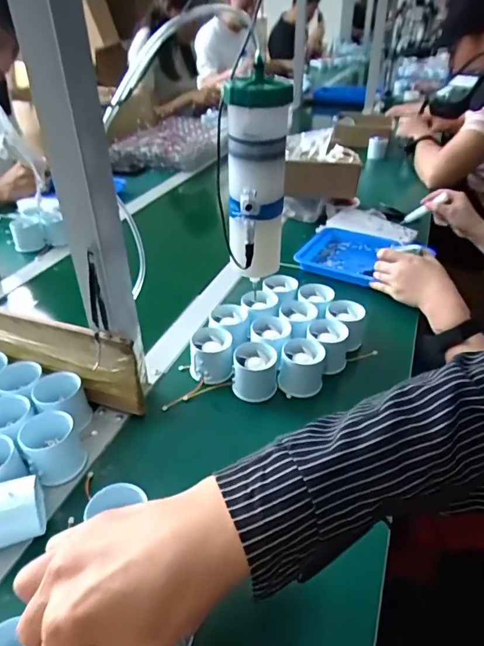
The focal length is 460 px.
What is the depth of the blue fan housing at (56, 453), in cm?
45.7
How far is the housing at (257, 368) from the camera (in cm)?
54.8
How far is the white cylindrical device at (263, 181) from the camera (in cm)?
42.7
